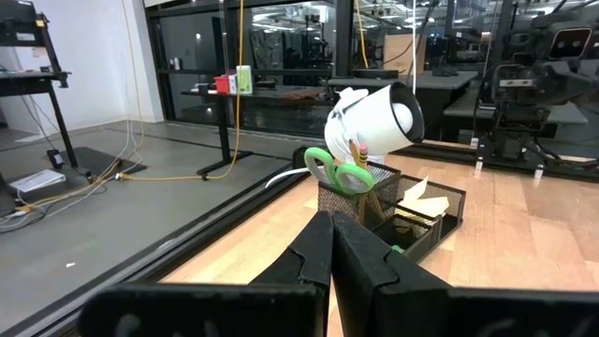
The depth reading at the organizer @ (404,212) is 0.40 metres.
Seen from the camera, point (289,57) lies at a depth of 3.65 metres.
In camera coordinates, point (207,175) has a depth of 2.84 metres.
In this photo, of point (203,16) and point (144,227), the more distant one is point (203,16).
